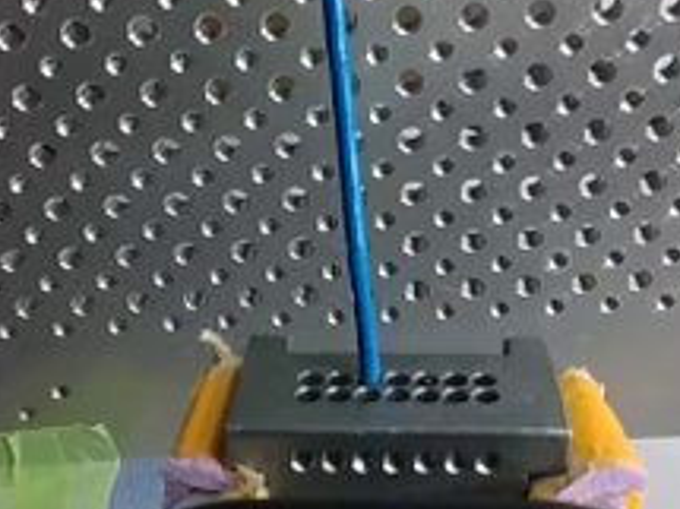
In the real scene, pixel (x=589, y=80) and pixel (x=109, y=235) are separated by 0.166 metres, point to point.
From where the picture was taken, pixel (x=109, y=235) is about 0.327 metres away.
The estimated depth of pixel (x=245, y=434) from the camera is 0.112 metres.
From the viewpoint of this photo, pixel (x=45, y=330) is 0.351 metres away.
Out of pixel (x=589, y=80) and pixel (x=93, y=475), closest to the camera is pixel (x=589, y=80).
Pixel (x=653, y=226) lies at roughly 0.319 metres from the camera.
